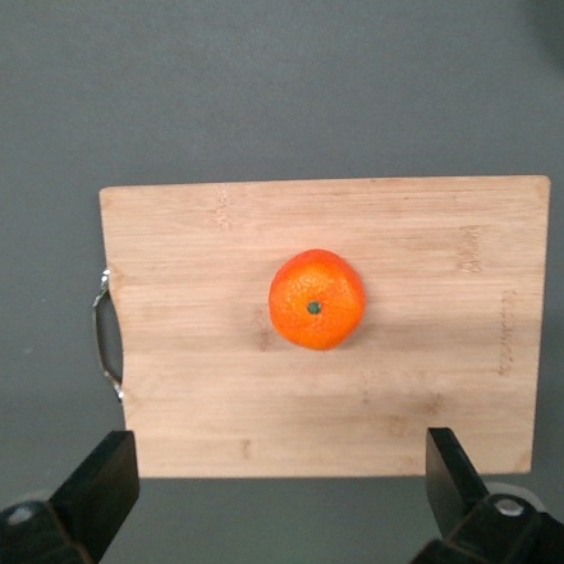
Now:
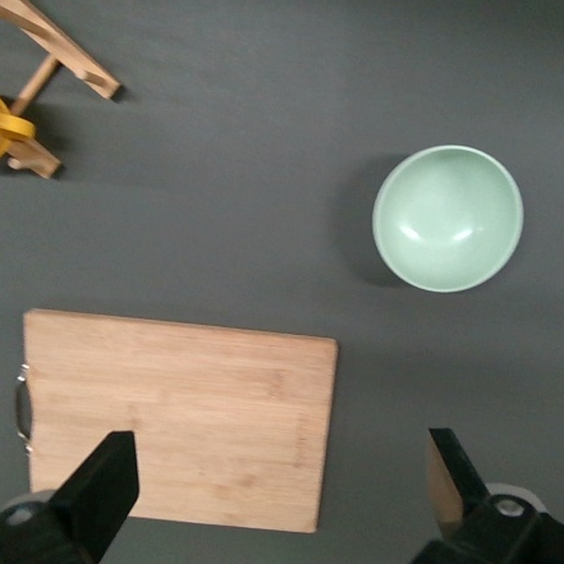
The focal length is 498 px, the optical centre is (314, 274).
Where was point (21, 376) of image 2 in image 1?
[102, 286]
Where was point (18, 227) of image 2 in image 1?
[81, 66]
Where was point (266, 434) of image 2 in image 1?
[456, 329]
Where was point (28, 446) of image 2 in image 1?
[119, 391]
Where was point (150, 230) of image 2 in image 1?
[266, 45]
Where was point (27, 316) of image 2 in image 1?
[104, 193]
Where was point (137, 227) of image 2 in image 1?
[247, 42]
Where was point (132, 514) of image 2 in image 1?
[270, 474]
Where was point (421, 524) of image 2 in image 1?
out of view
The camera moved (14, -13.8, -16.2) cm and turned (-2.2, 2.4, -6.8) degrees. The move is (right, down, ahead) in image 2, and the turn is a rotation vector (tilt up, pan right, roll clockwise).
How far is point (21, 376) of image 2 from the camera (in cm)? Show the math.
In image 1: (102, 286)
Lens distortion: small
Without the rotation = (102, 286) rotated by (2.2, -2.4, 6.8) degrees = (78, 240)
Disparity in y = 240 - 376 = -136 px
Pixels from centre = 240 - 274 = -34 px
Depth = (focal length · move down - pixels from centre · move ahead) / disparity = (498 · (-13.8) - (-34) · (-16.2)) / (-136) = (-6872.4 - 550.8) / (-136) = -7423.2 / (-136) = 54.6 cm
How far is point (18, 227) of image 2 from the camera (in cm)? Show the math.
In image 1: (81, 66)
Lens distortion: small
Without the rotation = (81, 66) rotated by (2.2, -2.4, 6.8) degrees = (79, 10)
Disparity in y = 10 - 227 = -217 px
Pixels from centre = 10 - 274 = -264 px
Depth = (focal length · move down - pixels from centre · move ahead) / disparity = (498 · (-13.8) - (-264) · (-16.2)) / (-217) = (-6872.4 - 4276.8) / (-217) = -11149.2 / (-217) = 51.4 cm
